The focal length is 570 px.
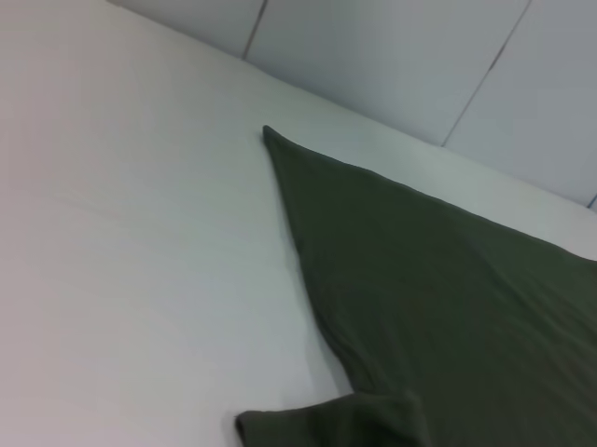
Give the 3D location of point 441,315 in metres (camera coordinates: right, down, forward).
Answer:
(0.114, 0.067, 0.435)

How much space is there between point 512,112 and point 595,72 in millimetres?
160

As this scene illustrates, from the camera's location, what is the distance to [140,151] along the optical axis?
0.450m

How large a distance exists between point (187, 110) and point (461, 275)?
31.6 cm

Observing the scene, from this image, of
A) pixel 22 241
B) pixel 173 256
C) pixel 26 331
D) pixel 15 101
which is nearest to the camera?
pixel 26 331

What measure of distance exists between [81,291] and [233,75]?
571mm

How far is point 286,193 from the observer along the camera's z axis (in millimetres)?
510

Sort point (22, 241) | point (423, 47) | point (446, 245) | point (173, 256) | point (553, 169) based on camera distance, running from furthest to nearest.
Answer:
1. point (553, 169)
2. point (423, 47)
3. point (446, 245)
4. point (173, 256)
5. point (22, 241)

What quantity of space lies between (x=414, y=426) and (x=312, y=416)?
0.191ft

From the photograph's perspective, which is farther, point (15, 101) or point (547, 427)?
point (15, 101)

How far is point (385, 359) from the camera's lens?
0.347 m

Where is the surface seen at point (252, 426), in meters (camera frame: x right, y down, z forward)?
(-0.018, 0.089, 0.255)

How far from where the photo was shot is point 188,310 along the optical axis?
0.305 metres

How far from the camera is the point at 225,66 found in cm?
82.2

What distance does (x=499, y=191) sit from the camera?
0.931m

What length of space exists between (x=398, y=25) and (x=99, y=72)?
0.528m

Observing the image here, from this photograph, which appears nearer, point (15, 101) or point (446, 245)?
point (15, 101)

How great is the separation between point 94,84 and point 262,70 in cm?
42.5

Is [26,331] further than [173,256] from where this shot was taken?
No

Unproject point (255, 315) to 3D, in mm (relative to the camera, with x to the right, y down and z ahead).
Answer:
(-22, 51, 328)

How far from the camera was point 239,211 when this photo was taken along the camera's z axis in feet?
1.430

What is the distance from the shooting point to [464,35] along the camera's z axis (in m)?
0.938

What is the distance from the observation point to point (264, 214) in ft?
1.480
